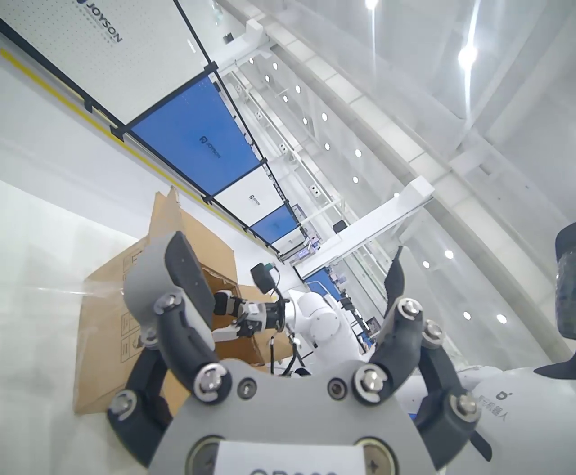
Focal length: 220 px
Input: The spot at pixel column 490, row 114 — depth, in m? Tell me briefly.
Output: I'd say 4.64 metres.
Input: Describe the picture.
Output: A tilted wrist-camera view past dark gripper fingers shows an open cardboard box, a white robot arm with its own gripper, and blue and white panels in a bright industrial hall.
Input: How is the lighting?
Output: Bright, with overhead lights
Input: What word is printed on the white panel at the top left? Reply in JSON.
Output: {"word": "JOYSON"}
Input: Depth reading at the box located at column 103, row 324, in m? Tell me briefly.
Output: Maybe 0.35 metres.
